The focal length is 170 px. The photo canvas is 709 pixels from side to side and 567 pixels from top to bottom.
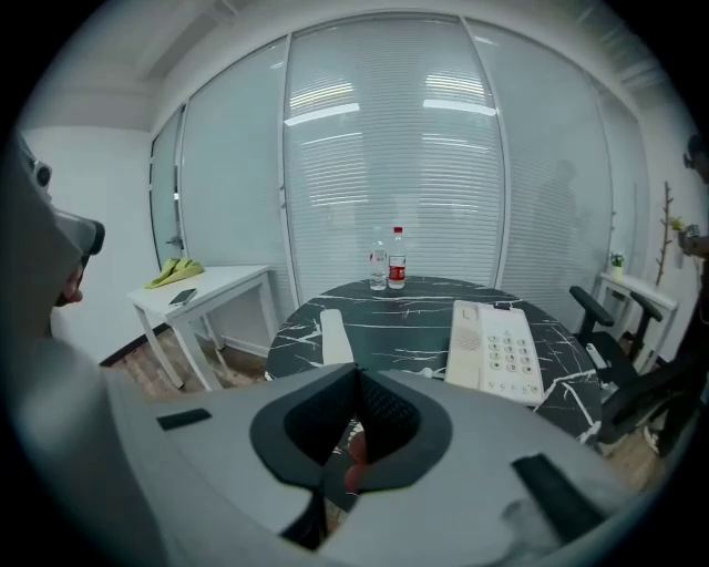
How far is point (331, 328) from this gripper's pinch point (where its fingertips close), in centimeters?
21.9

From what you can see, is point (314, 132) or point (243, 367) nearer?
point (314, 132)

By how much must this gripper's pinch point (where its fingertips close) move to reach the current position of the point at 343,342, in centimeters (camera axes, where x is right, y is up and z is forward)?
(-1.2, -5.7, 17.8)

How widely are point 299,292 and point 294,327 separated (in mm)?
585

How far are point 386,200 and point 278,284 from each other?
2.485 feet

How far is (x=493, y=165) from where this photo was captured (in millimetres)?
538

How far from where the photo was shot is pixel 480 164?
55.5 cm

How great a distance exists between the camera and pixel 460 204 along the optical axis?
0.641 meters

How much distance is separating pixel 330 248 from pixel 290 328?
0.530 m

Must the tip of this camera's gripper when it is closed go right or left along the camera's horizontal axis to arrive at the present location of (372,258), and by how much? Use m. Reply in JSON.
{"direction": "right", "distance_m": 0.069}

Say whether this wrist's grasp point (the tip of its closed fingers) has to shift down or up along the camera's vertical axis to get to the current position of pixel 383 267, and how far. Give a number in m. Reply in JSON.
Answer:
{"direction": "up", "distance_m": 0.100}

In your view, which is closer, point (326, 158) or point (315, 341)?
point (315, 341)

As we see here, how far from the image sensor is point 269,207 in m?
0.817

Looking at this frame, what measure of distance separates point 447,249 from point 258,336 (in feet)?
4.529

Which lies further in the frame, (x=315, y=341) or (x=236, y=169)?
(x=236, y=169)

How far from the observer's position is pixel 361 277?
0.853 m

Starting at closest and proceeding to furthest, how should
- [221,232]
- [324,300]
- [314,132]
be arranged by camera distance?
[324,300] < [314,132] < [221,232]

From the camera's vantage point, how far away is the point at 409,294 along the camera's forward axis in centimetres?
56.7

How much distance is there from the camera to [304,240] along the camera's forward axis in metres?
0.855

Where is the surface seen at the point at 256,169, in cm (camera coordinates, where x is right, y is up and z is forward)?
(-55.5, 62.4, 76.0)

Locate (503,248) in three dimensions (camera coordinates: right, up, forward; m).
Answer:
(0.701, 0.151, 0.629)

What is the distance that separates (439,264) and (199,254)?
1.669 meters

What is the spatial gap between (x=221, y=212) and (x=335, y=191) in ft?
2.651

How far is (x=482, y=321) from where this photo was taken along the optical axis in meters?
0.272

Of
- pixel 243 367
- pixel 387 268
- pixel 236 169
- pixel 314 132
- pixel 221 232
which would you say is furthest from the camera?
pixel 243 367

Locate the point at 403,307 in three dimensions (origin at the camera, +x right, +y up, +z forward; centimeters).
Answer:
(14.4, -7.9, 47.7)

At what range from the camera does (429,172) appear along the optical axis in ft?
2.056
